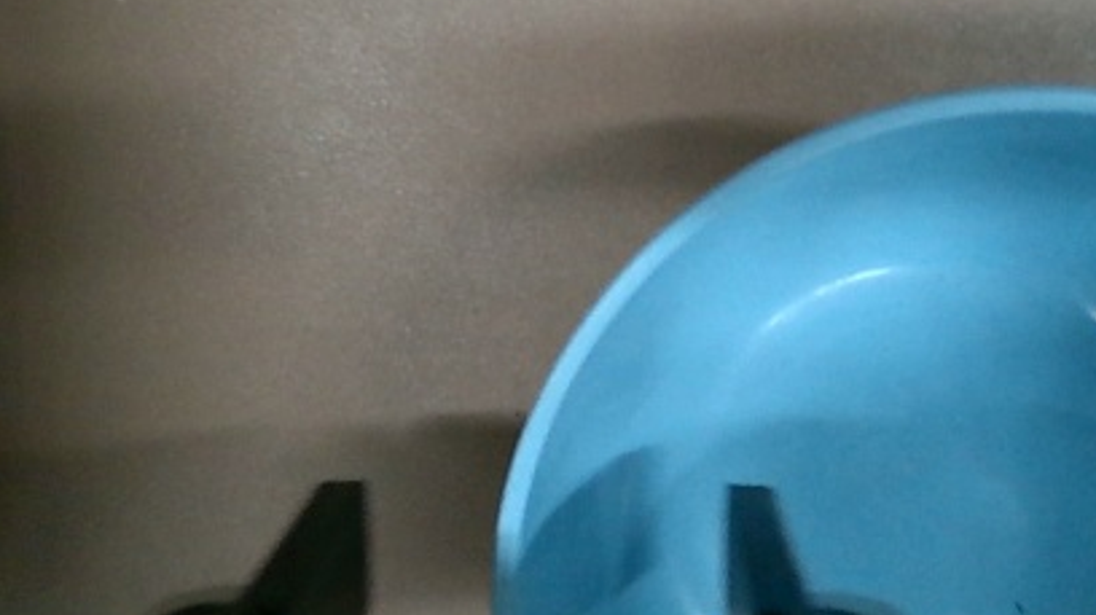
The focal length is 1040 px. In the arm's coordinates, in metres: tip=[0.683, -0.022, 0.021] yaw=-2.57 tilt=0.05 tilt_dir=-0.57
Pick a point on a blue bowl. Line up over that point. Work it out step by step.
Blue bowl: pixel (1000, 417)
Spot straight below the gripper: (542, 576)
Error right in the picture ~ 0.075 m
Error up in the picture ~ 0.022 m
Picture right, in the arm's axes = (cos(yaw), sin(yaw)) = (cos(-2.57), sin(-2.57)) = (-0.841, -0.541)
Picture up, in the arm's axes = (-sin(yaw), cos(yaw)) = (0.541, -0.841)
Move = error right * picture right + error up * picture up = 0.075 * (-0.841, -0.541) + 0.022 * (0.541, -0.841) = (-0.051, -0.059) m
Goal = tip + move = (0.683, -0.022) + (-0.051, -0.059) = (0.632, -0.081) m
Distance to move = sqrt((-0.051)**2 + (-0.059)**2) = 0.078 m
Lined up before the move (within 0.02 m)? 0.078 >= 0.02, so no
